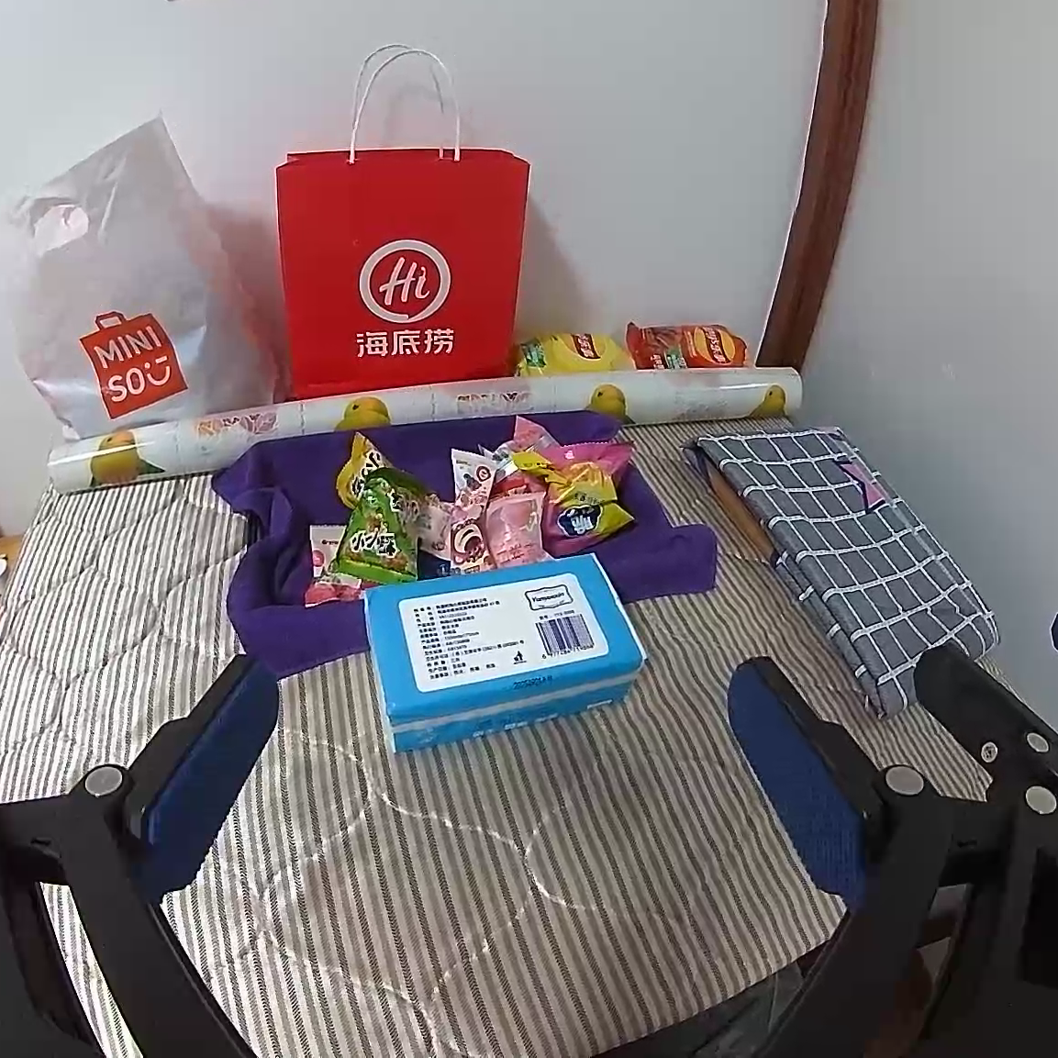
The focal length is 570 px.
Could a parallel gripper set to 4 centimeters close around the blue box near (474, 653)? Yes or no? No
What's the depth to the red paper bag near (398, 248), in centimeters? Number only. 46.7
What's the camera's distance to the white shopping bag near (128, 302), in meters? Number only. 0.383
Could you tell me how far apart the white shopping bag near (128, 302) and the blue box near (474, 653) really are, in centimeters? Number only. 40.5
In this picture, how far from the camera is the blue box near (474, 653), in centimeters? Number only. 31.3
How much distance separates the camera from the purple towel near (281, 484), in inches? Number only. 19.0
